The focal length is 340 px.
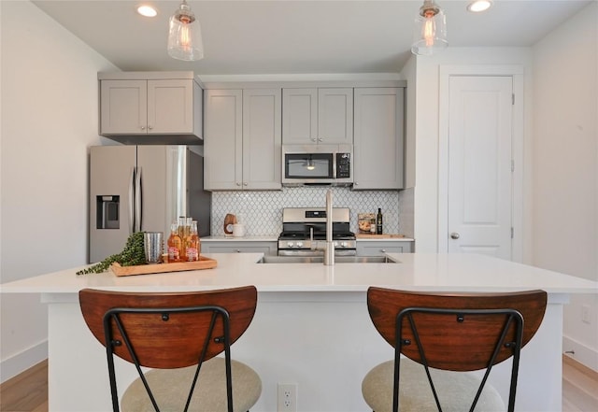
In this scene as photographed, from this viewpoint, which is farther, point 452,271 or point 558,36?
point 558,36

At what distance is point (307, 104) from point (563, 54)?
2.19m

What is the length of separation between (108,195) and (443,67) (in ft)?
10.9

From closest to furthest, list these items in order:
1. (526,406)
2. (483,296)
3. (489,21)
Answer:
(483,296) → (526,406) → (489,21)

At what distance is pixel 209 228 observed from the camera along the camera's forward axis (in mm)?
3895

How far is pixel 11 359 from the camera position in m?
2.32

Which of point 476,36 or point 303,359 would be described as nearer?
point 303,359

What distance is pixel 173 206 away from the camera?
315cm

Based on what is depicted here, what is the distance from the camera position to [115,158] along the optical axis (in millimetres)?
3168

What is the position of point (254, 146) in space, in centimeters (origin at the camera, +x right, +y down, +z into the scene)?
(-46, -62, 359)

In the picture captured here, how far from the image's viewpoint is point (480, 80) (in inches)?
126

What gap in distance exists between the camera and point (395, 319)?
88cm

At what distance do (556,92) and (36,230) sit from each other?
13.9ft

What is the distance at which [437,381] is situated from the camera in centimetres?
109

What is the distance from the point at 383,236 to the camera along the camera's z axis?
347cm

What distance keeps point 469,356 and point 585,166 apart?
241cm

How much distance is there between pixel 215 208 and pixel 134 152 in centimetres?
108

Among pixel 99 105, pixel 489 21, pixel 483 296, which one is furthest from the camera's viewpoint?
pixel 99 105

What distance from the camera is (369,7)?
253 cm

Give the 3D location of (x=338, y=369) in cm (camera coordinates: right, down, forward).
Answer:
(17, 70, 147)

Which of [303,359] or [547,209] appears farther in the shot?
[547,209]

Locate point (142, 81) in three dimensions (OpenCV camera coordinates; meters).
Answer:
(-1.55, -1.23, 3.40)

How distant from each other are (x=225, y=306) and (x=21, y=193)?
236 cm
